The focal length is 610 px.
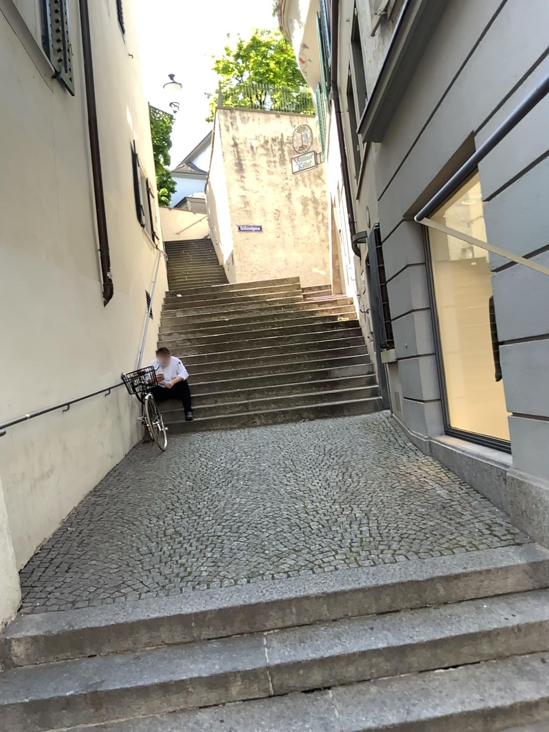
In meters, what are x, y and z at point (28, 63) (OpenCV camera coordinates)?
(-1.85, -2.26, 4.58)

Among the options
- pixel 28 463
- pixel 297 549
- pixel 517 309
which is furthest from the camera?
pixel 28 463

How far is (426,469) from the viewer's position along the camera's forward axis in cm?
500

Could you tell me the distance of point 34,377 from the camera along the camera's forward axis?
4234 millimetres

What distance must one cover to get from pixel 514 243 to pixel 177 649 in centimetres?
254

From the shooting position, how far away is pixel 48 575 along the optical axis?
137 inches

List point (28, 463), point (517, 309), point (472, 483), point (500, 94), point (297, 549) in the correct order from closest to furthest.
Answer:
point (500, 94)
point (517, 309)
point (297, 549)
point (28, 463)
point (472, 483)

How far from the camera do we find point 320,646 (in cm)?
265

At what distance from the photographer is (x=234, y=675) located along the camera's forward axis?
2.56m

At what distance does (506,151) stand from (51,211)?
3.56m

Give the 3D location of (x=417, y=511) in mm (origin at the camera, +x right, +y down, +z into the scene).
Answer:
(909, 948, 3908)

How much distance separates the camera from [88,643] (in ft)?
9.27

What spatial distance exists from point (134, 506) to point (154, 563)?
51.2 inches

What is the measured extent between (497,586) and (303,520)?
4.50 feet

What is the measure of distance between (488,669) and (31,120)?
15.1 feet

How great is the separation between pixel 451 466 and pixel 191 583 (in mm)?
2343

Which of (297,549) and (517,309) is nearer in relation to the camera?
(517,309)

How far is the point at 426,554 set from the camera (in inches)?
125

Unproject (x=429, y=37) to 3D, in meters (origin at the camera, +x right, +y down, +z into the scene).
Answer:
(1.01, -2.16, 4.03)

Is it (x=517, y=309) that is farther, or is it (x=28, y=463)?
(x=28, y=463)

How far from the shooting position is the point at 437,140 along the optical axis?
4.04 m

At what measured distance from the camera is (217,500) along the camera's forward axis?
4.66 meters

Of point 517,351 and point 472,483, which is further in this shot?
point 472,483
